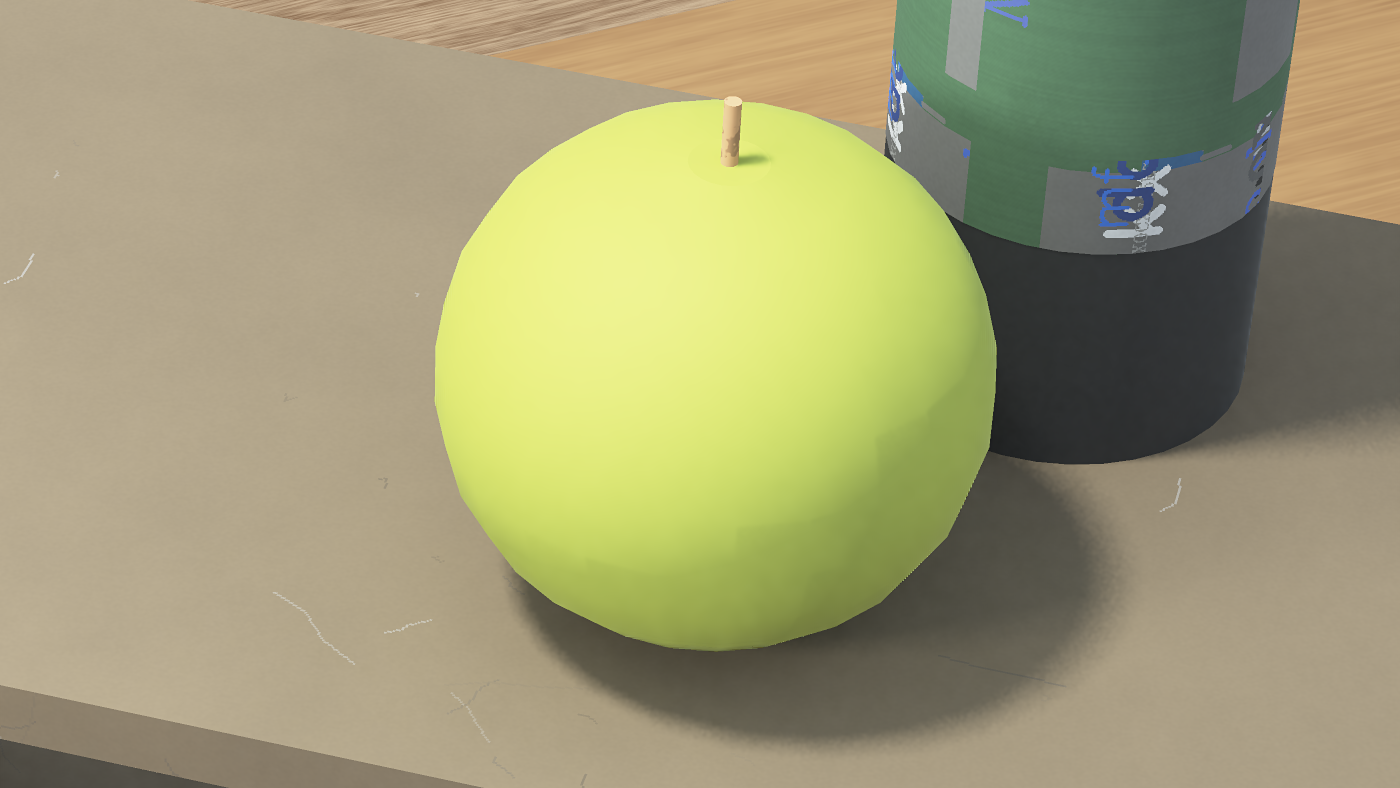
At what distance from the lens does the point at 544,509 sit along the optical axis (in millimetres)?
656

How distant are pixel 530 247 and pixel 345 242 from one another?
11.5 centimetres

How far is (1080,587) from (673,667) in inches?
2.54

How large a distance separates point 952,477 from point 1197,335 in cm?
7.3

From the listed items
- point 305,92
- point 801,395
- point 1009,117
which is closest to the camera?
point 801,395

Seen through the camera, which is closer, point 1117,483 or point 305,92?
point 1117,483

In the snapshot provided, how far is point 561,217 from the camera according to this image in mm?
657

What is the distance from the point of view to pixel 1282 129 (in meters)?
1.480

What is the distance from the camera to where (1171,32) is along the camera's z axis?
683 mm

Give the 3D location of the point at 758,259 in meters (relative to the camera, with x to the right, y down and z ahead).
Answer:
(0.008, -0.018, 0.647)

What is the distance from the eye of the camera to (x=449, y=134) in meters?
0.793

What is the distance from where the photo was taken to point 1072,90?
68.8cm

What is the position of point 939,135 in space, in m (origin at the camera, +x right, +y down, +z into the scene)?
(0.036, -0.039, 0.706)

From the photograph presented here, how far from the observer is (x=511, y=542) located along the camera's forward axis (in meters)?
0.667

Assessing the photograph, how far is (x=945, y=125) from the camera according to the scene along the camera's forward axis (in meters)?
0.704

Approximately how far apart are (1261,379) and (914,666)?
0.093 meters

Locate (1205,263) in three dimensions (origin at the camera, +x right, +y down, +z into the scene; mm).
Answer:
(76, -20, 714)

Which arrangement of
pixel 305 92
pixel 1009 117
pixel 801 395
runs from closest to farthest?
pixel 801 395, pixel 1009 117, pixel 305 92

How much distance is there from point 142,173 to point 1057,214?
0.540 feet

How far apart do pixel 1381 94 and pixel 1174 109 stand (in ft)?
2.696

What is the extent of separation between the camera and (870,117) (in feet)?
4.835
